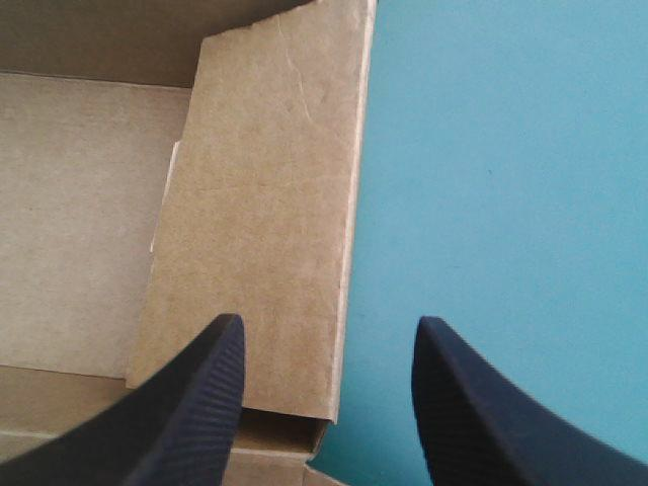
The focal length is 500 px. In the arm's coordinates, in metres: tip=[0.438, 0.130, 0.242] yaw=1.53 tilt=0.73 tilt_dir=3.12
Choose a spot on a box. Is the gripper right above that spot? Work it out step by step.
Box: pixel (253, 228)
Where the gripper would land: (327, 367)
Offset right in the image ≈ -0.031 m
Offset up in the image ≈ 0.056 m
Image right, in the arm's axes = (cos(yaw), sin(yaw)) = (cos(1.53), sin(1.53)) = (0.041, 0.999)
Image up, in the arm's axes = (-sin(yaw), cos(yaw)) = (-0.999, 0.041)
Move = offset right × image right + offset up × image up = -0.031 × (0.041, 0.999) + 0.056 × (-0.999, 0.041) = (-0.057, -0.029) m
Goal = tip + move = (0.438, 0.130) + (-0.057, -0.029) = (0.381, 0.101) m
Distance to move = √((-0.057)² + (-0.029)²) = 0.064 m
Lined up (within 0.02 m)? 0.064 ≥ 0.02, so no
